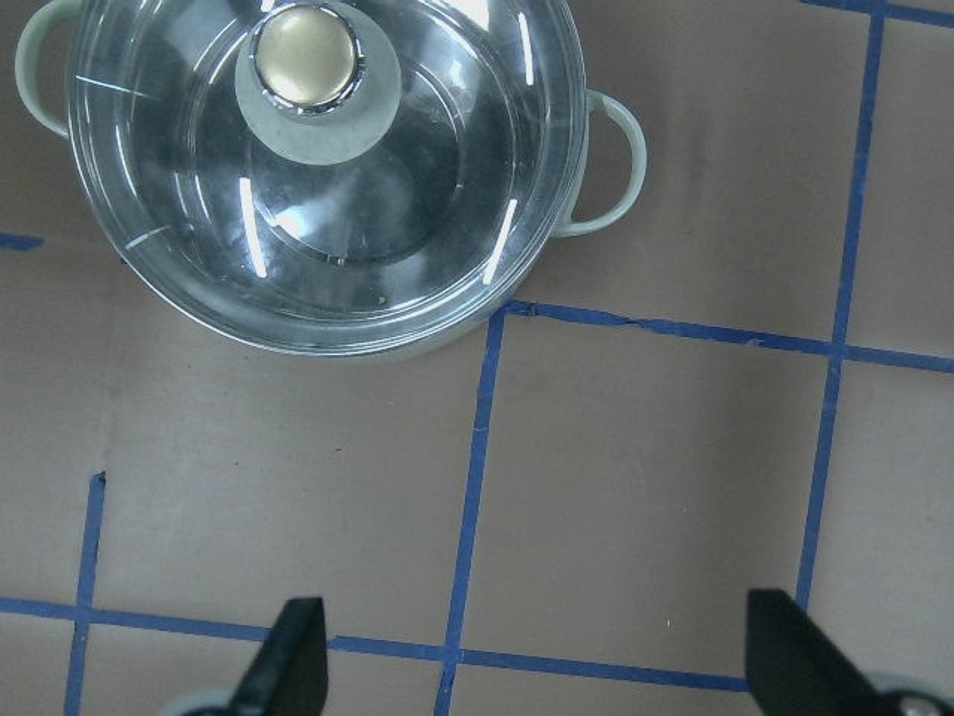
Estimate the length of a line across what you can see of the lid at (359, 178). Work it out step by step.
True size: about 22.9 cm
Edge pixels: (84, 178), (573, 178)
Size in pixels = 573 - 84 = 489 px
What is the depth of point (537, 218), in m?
0.337
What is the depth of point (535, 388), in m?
0.466
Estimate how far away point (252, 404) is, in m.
0.457
